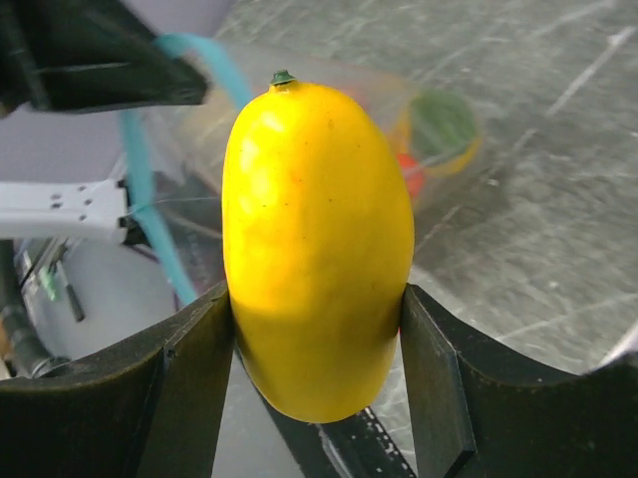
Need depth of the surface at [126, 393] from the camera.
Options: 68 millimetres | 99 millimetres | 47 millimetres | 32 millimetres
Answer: 68 millimetres
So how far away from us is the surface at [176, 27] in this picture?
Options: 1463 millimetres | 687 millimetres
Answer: 687 millimetres
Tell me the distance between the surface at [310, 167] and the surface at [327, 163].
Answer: 4 millimetres
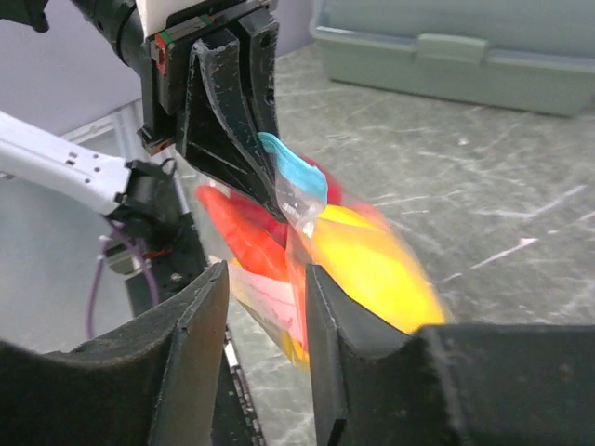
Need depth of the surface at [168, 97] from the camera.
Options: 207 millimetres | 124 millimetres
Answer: 207 millimetres
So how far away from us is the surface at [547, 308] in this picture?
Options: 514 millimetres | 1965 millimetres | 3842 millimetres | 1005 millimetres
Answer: 514 millimetres
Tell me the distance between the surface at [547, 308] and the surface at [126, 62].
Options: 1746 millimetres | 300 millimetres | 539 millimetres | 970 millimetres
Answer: 539 millimetres
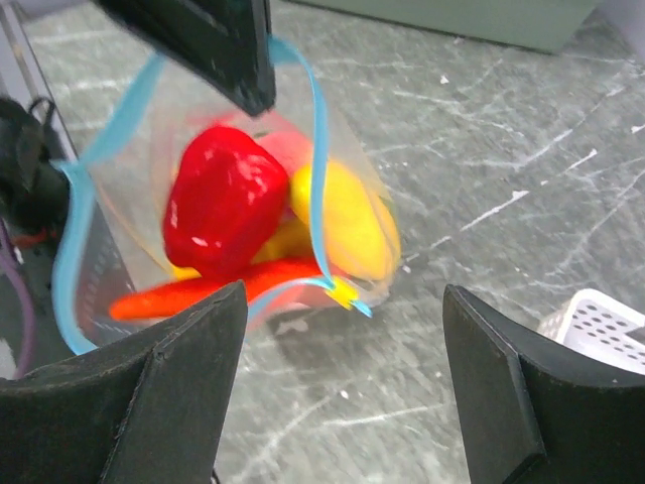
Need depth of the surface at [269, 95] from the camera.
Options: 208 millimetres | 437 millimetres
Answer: 208 millimetres
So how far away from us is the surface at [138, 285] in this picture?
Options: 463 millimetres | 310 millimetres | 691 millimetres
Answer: 463 millimetres
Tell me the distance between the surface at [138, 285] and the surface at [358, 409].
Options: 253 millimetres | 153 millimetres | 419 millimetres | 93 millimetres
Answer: 253 millimetres
